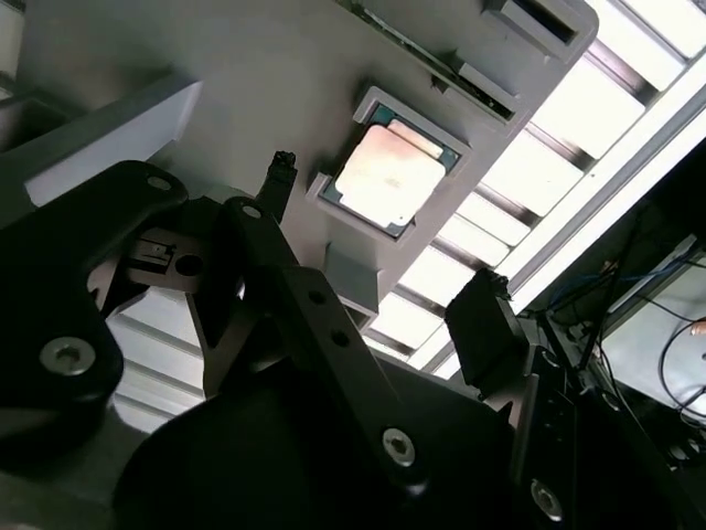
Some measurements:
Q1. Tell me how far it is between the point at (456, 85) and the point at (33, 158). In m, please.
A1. 0.147 m

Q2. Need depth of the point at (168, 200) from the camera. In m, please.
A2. 0.096 m

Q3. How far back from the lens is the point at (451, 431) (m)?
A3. 0.079 m

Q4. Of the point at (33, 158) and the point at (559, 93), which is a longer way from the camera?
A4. The point at (559, 93)

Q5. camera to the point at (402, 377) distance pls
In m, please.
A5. 0.086 m

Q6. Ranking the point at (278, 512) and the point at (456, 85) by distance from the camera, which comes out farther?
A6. The point at (456, 85)

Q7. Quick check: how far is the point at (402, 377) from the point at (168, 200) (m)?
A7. 0.063 m

